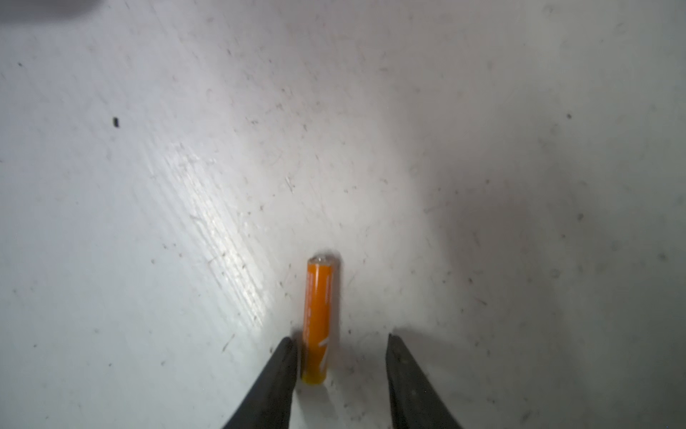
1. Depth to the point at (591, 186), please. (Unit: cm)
Around 10.1 centimeters.
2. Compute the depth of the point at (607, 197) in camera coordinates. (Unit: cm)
It's 10.2 centimeters away.
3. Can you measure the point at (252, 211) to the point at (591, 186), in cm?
About 14.0 centimeters, straight-line.
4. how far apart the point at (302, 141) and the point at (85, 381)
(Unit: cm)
That's roughly 12.0 centimeters.
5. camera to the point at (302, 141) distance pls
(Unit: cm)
Its depth is about 9.3 centimeters.
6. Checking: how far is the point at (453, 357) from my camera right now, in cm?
Maybe 10.1 centimeters.
